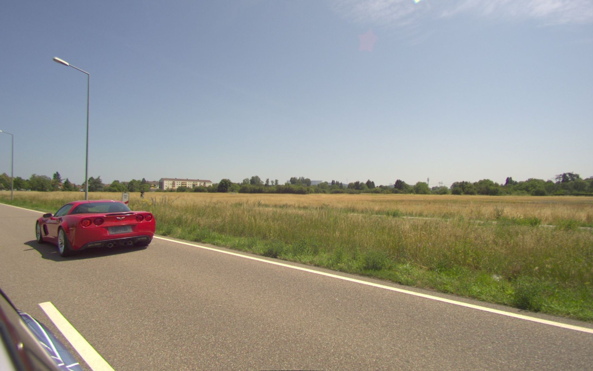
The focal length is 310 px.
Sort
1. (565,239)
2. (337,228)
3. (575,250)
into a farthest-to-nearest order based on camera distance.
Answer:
(337,228) → (565,239) → (575,250)

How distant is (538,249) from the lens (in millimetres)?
5678

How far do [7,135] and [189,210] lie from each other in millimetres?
38983

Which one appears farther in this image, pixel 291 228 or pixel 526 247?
pixel 291 228

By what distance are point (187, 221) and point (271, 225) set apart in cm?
620

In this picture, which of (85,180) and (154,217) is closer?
(154,217)

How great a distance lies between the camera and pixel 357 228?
26.3 ft

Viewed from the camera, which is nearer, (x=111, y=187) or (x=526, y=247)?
(x=526, y=247)

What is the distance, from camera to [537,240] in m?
5.53

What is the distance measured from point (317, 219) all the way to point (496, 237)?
600 cm

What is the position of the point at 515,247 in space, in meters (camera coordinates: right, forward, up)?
(4.53, 6.23, -1.25)

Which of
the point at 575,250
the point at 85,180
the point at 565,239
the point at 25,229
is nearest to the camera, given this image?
the point at 575,250

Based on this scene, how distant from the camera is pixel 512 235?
7263mm

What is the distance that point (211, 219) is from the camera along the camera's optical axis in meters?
10.7

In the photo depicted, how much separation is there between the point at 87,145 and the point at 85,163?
1.05m

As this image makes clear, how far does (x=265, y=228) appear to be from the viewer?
29.7ft

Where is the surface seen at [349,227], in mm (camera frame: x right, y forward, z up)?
(1697, 9014, -1217)

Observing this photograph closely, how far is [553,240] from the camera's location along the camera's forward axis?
19.9 ft

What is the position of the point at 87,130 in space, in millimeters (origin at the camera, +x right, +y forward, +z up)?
(-12155, 18312, 3138)

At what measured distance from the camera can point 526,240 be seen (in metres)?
6.94

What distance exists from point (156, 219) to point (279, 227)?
3281 mm

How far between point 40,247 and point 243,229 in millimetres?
5230

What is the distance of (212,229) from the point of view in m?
10.5
